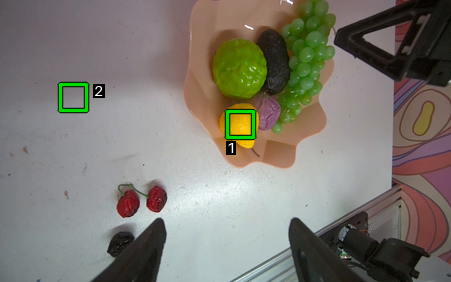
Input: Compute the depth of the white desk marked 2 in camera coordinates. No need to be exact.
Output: 0.19m
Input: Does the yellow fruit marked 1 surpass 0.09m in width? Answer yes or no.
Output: No
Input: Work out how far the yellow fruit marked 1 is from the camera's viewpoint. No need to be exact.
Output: 0.21m
